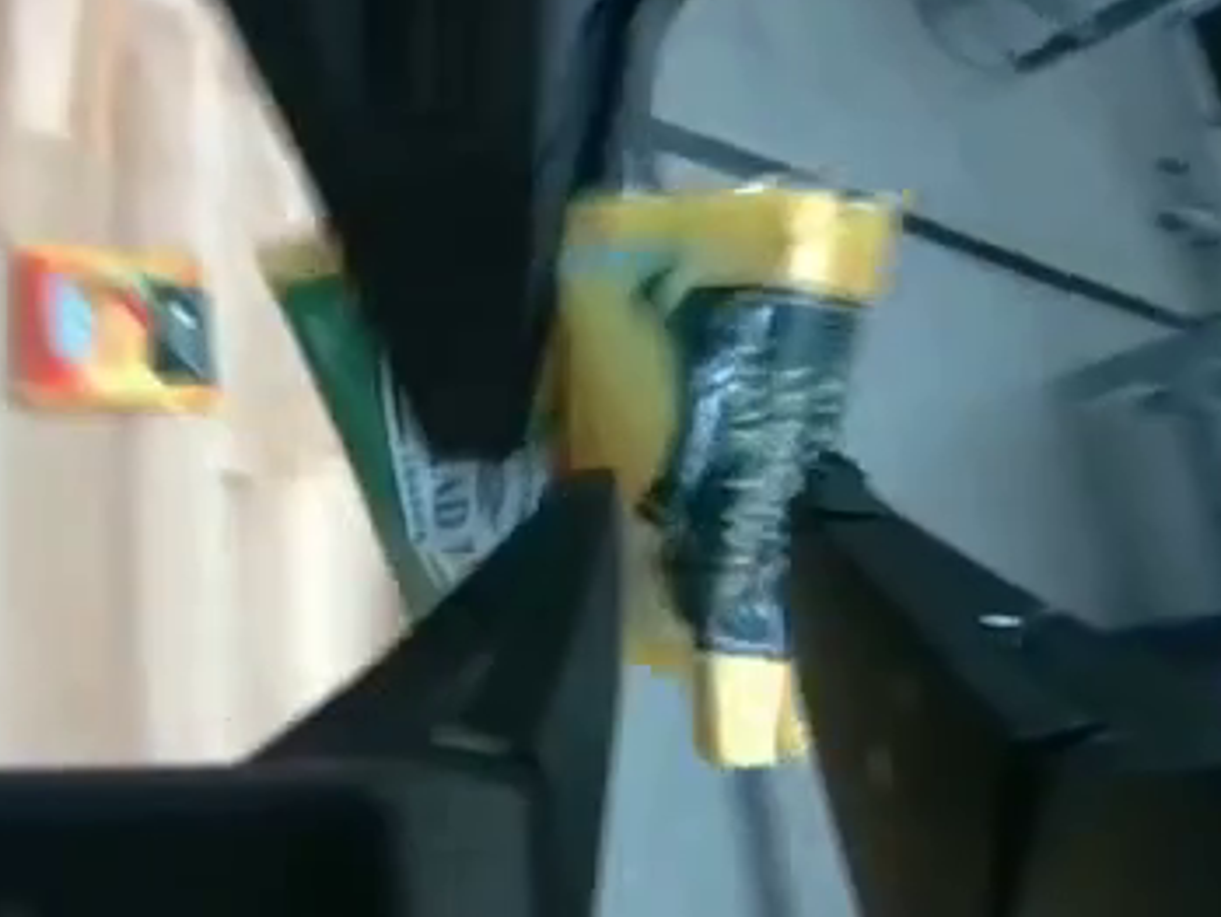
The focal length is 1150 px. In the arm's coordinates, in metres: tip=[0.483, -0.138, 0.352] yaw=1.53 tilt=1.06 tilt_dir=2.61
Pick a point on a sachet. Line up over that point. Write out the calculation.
Sachet: at (722, 428)
Where the gripper would land: (677, 546)
Offset right in the image ≈ 0.000 m
Offset up in the image ≈ 0.010 m
Image right, in the arm's axes = (cos(yaw), sin(yaw)) = (cos(1.53), sin(1.53)) = (0.041, 0.999)
Image up, in the arm's axes = (-sin(yaw), cos(yaw)) = (-0.999, 0.041)
Move = offset right · image right + offset up · image up = 0.000 · (0.041, 0.999) + 0.010 · (-0.999, 0.041) = (-0.010, 0.000) m
Target = tip + move = (0.483, -0.138) + (-0.010, 0.000) = (0.473, -0.138) m
Length of the move = √((-0.010)² + 0.000²) = 0.010 m
Already lined up (within 0.02 m)? 0.010 < 0.02, so yes
